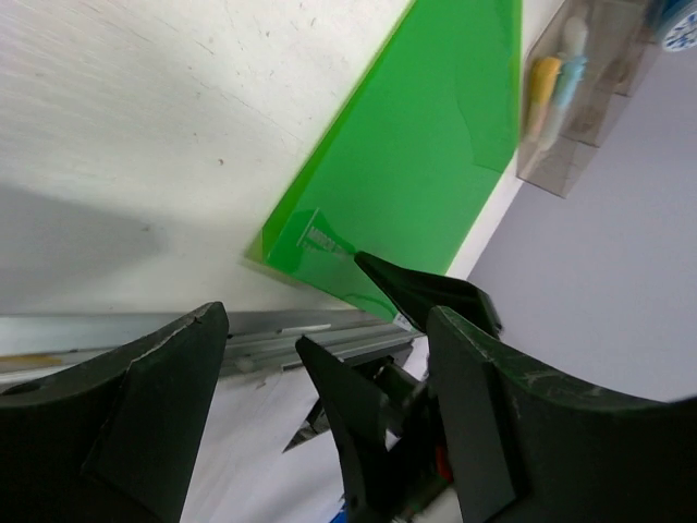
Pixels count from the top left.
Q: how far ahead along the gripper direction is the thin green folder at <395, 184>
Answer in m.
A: 0.146
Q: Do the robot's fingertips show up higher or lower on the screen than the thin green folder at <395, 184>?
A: lower
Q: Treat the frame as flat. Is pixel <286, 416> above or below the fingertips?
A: below
